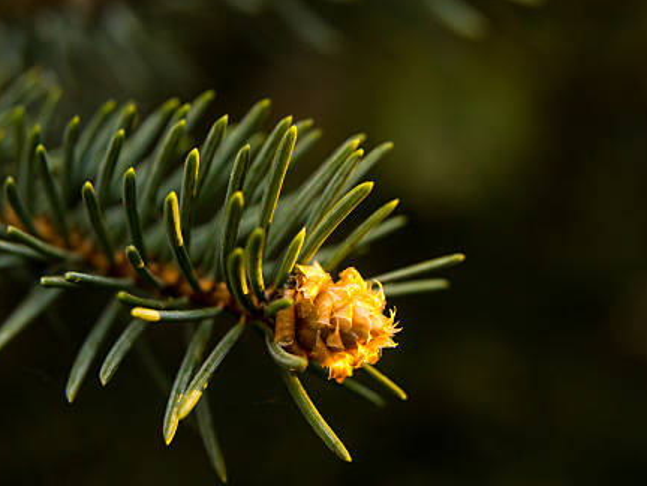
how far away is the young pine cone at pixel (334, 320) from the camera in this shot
11.7 cm.
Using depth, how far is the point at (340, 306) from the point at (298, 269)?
0.6 cm.
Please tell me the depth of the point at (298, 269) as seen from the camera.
12.0 cm.
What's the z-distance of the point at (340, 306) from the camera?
11.7 cm.
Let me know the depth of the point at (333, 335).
11.7 cm.
